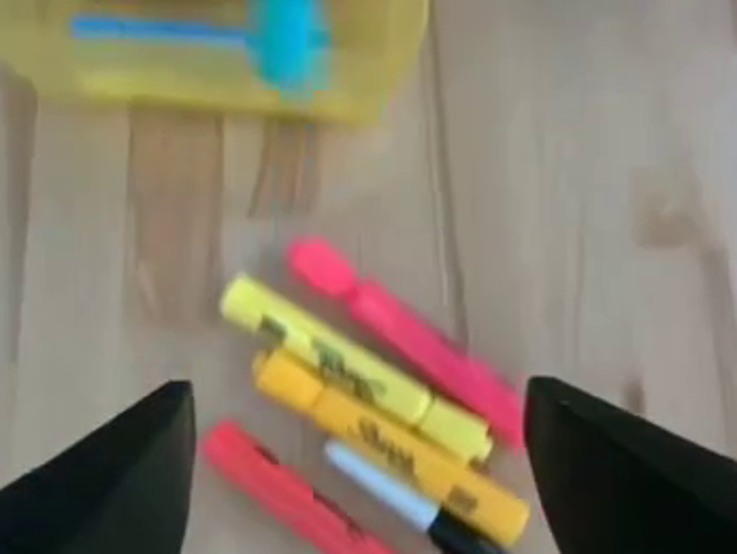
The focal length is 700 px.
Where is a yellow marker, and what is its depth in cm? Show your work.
Pixel: (258, 310)
Endpoints: (226, 290), (489, 452)
Size in the image = √((489 − 226)² + (452 − 290)²) = 309 px
True size ≈ 12.2 cm
Depth = focal length × true size / size in the image = 700 × 12.2 / 309 = 27.6 cm
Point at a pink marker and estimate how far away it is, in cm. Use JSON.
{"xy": [320, 267], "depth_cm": 28.6}
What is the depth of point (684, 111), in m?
0.31
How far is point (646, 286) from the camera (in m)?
0.30
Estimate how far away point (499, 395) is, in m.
0.27
